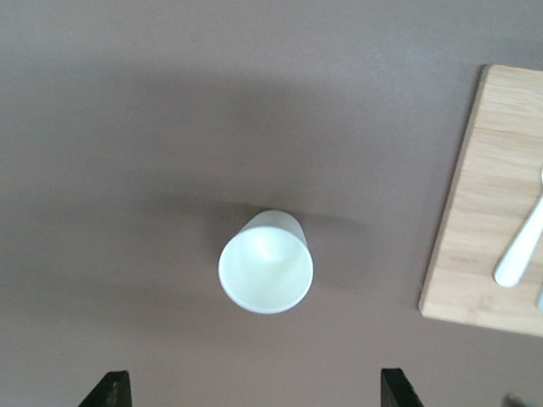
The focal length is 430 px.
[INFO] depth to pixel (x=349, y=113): 37.9 cm
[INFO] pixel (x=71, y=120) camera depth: 40.6 cm
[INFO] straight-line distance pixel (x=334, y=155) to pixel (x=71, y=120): 24.8 cm
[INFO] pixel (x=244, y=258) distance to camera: 38.7 cm
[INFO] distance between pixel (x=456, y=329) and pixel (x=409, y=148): 19.5 cm
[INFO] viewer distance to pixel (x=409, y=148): 38.1 cm
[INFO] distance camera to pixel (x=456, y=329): 42.3 cm
